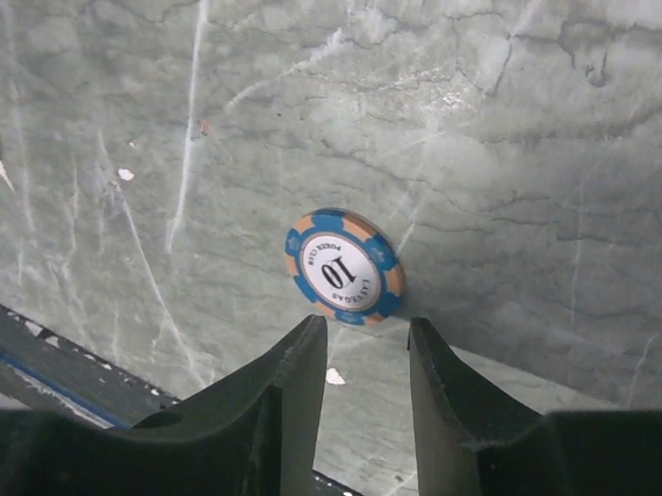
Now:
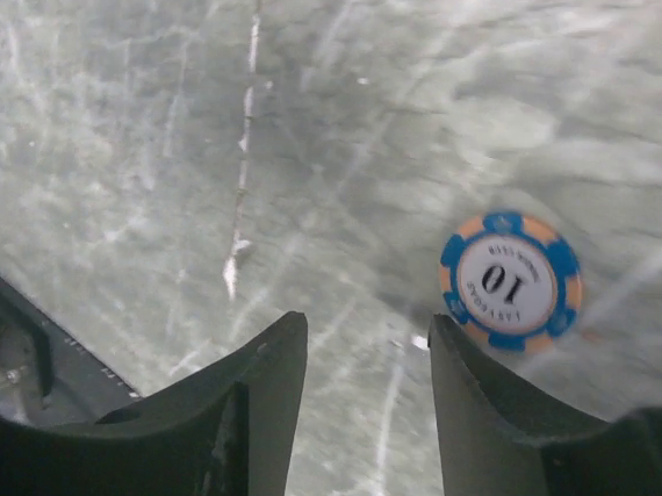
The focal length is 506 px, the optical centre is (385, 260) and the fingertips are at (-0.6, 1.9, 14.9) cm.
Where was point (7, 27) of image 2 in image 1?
out of view
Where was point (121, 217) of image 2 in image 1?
out of view
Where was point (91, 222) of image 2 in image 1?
out of view
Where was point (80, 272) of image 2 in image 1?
out of view
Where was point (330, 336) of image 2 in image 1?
[78, 196]
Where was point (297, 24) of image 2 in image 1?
out of view
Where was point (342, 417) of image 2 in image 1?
[121, 269]
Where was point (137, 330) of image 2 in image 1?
out of view
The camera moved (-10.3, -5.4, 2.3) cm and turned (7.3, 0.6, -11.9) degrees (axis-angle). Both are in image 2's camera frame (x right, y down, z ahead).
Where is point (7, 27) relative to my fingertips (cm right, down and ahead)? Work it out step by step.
Match in image 1: out of view, so can't triangulate
Depth by eye ≈ 23.6 cm
Right of the camera ≈ -17.9 cm
Down from the camera ≈ -11.0 cm
From the fingertips = (right, down, depth) − fingertips = (-17.9, -11.0, 23.6) − (-0.6, 1.9, 14.9) = (-17.3, -12.9, 8.7) cm
Between the fingers? no
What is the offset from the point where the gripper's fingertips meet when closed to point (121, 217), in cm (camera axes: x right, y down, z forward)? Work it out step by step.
Match in image 1: out of view, so can't triangulate
Depth by eye ≈ 23.5 cm
Right of the camera = (x − centre x) × depth ÷ focal length = (121 − 385) × 23.5 ÷ 506 = -12.3 cm
Down from the camera = (y − centre y) × depth ÷ focal length = (217 − 260) × 23.5 ÷ 506 = -2.0 cm
From the fingertips = (right, down, depth) − fingertips = (-12.3, -2.0, 23.5) − (-0.6, 1.9, 14.9) = (-11.7, -3.9, 8.6) cm
Between the fingers? no
